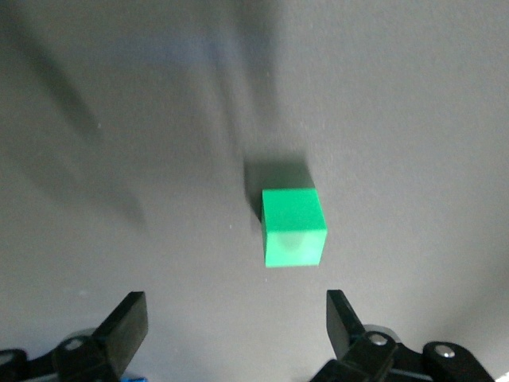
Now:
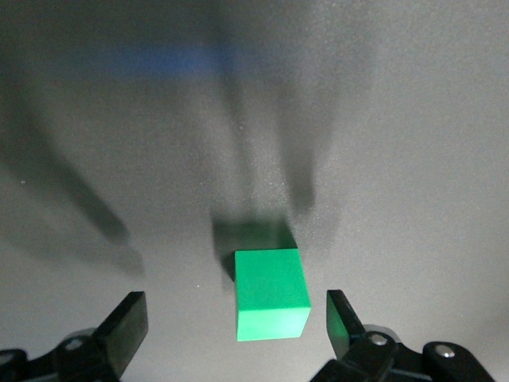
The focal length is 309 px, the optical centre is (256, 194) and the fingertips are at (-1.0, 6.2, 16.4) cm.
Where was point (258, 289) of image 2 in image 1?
[283, 217]
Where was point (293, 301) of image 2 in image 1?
[313, 225]
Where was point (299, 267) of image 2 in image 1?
[317, 201]
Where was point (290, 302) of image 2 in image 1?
[310, 225]
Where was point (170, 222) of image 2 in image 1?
[208, 164]
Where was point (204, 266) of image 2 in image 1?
[236, 206]
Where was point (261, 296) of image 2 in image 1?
[286, 221]
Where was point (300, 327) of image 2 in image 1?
[318, 253]
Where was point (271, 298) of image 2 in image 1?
[294, 222]
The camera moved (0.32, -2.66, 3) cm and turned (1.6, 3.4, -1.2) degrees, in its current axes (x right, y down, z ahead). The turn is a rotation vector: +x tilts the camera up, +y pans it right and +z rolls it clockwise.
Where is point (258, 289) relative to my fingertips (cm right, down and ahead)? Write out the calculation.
Match in image 1: (283, 217)
Lens distortion: small
Without the rotation = (283, 217) rotated by (-1.6, -3.4, 1.2) degrees = (264, 226)
Shift in y = 226 - 289 = -63 px
Pixels from centre = 226 - 194 = 32 px
Depth = (focal length × move down - pixels from centre × move ahead) / shift = (309 × (-2.66) - 32 × 3) / (-63) = (-821.94 - 96) / (-63) = -917.94 / (-63) = 14.6 cm
Right of the camera = (x - centre x) × depth / focal length = (258 - 256) × 14.6 / 309 = 0.1 cm
Down from the camera = (y - centre y) × depth / focal length = (289 - 194) × 14.6 / 309 = 4.5 cm
Offset = (right, down, depth) - fingertips = (0.1, 4.5, 14.6) - (-1.0, 6.2, 16.4) = (1.1, -1.7, -1.8) cm
If I closed now, would that point be between the fingertips? no
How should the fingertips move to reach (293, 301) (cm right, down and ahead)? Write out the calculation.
Match in image 1: (313, 225)
Lens distortion: small
Without the rotation = (313, 225) rotated by (-1.6, -3.4, 1.2) degrees = (294, 234)
Shift in y = 234 - 301 = -67 px
Pixels from centre = 234 - 194 = 40 px
Depth = (focal length × move down - pixels from centre × move ahead) / shift = (309 × (-2.66) - 40 × 3) / (-67) = (-821.94 - 120) / (-67) = -941.94 / (-67) = 14.1 cm
Right of the camera = (x - centre x) × depth / focal length = (293 - 256) × 14.1 / 309 = 1.7 cm
Down from the camera = (y - centre y) × depth / focal length = (301 - 194) × 14.1 / 309 = 4.9 cm
Offset = (right, down, depth) - fingertips = (1.7, 4.9, 14.1) - (-1.0, 6.2, 16.4) = (2.7, -1.3, -2.3) cm
If I closed now, would that point be between the fingertips? maybe
